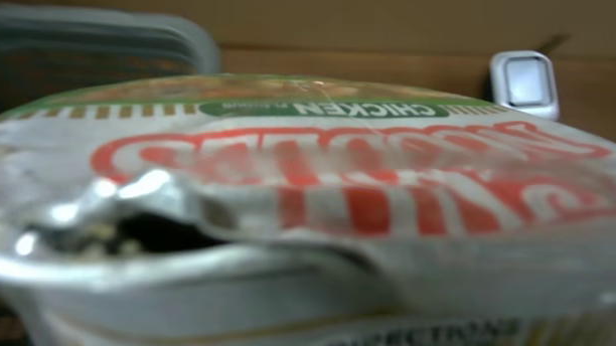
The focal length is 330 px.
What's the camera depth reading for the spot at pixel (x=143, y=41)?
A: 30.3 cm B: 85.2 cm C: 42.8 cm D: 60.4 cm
A
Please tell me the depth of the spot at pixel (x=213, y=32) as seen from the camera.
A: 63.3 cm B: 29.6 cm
A
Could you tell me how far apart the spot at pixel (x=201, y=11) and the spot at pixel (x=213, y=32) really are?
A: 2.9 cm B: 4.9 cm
B
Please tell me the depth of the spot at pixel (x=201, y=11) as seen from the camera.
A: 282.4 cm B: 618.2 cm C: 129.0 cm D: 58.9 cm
D
